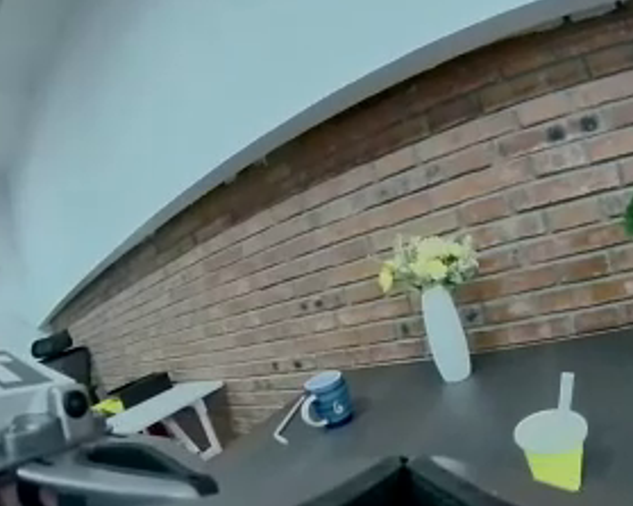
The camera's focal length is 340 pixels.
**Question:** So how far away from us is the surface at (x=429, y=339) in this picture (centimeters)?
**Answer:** 66.7 centimetres.

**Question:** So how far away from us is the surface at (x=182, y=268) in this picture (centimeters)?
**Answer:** 145.7 centimetres.

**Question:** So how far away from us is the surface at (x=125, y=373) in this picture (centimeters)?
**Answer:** 209.7 centimetres.

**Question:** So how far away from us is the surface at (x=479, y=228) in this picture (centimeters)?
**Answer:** 71.6 centimetres.

